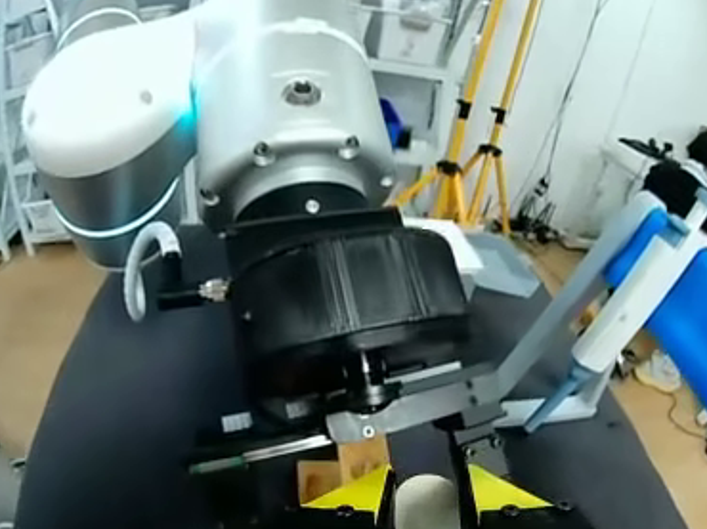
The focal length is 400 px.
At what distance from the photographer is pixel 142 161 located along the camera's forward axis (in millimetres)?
199

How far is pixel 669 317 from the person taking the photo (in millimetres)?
198

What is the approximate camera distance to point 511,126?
223.9 centimetres

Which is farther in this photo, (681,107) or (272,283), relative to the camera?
(681,107)

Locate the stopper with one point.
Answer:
[427,526]

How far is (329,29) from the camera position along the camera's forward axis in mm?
184

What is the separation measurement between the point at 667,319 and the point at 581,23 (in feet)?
8.166

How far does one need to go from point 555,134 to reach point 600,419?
7.704 feet

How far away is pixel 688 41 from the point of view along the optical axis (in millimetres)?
1790

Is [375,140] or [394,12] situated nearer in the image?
[375,140]

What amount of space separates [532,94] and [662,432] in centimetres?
198.0

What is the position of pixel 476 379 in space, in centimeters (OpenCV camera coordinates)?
(5.0, 4.7, 15.4)

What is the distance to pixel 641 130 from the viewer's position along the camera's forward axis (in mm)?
2223

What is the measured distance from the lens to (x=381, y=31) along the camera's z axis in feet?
4.847

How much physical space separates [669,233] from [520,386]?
291 millimetres

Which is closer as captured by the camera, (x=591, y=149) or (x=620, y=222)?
(x=620, y=222)

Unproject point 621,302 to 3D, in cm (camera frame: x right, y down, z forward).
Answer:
(16.6, 2.0, 21.1)

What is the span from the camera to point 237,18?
18.1 cm
